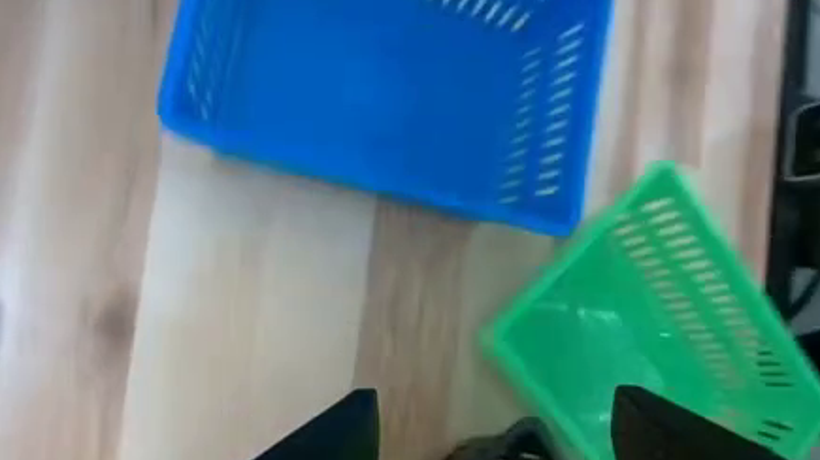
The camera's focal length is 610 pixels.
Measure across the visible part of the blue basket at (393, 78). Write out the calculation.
True size ≈ 15.3 cm
Edges: (173, 41), (594, 102)
Size in the image = sqrt((594 - 173)^2 + (102 - 41)^2) = 425 px
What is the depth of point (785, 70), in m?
0.357
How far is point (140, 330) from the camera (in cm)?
23.3
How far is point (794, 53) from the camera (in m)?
0.360
